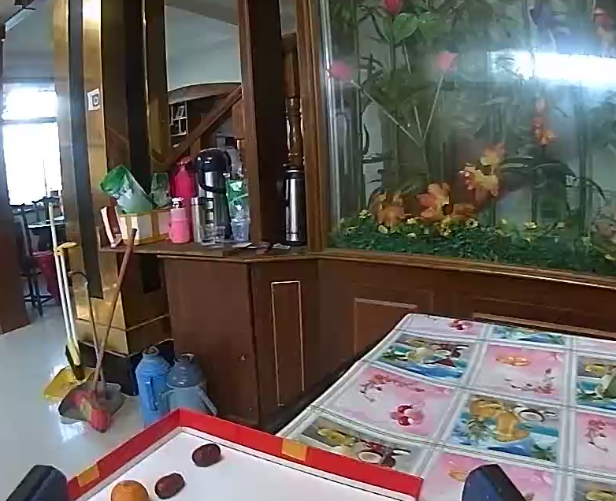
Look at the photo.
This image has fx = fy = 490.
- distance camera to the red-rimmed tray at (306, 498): 1.2 ft
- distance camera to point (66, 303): 7.4 ft
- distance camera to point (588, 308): 4.1 ft
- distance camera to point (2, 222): 10.6 ft
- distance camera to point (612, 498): 1.1 ft
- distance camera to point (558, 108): 4.3 ft
